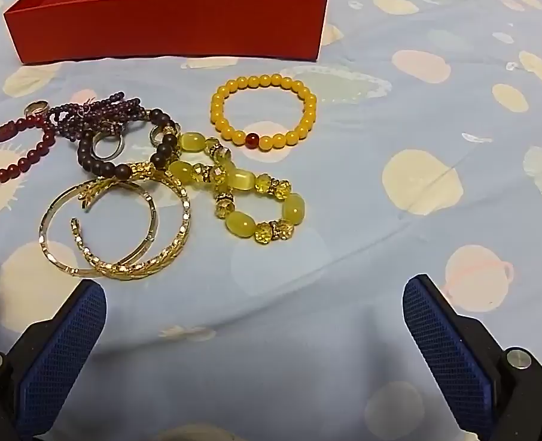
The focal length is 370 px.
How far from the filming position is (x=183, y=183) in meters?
0.18

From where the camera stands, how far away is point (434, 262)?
0.16m

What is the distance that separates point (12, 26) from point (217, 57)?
0.17 meters

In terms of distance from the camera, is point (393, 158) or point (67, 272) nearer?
point (67, 272)

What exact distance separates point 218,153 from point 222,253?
5.4 centimetres

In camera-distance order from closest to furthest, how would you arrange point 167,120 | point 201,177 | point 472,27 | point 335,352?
point 335,352 → point 201,177 → point 167,120 → point 472,27

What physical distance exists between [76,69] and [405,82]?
0.24 meters

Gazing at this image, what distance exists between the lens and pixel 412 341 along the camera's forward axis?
141mm

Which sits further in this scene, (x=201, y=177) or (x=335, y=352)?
(x=201, y=177)

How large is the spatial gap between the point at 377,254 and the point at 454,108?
5.18 inches

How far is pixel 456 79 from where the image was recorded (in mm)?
240

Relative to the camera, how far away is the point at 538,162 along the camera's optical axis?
0.20 meters

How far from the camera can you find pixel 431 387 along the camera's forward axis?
130 mm

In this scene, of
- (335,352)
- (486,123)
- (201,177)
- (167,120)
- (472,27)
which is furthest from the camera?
(472,27)

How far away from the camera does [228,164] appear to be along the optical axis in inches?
7.16

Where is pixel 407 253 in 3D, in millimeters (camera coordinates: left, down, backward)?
(-63, 16, -163)

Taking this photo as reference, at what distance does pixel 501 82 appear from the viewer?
244mm

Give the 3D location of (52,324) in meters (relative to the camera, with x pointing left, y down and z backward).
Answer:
(0.056, 0.029, -0.082)

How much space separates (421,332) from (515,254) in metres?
0.10

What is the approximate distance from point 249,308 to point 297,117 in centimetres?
11.5

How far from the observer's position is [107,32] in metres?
0.22

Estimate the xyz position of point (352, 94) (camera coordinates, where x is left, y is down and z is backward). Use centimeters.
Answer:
(-5.2, -7.8, -22.2)
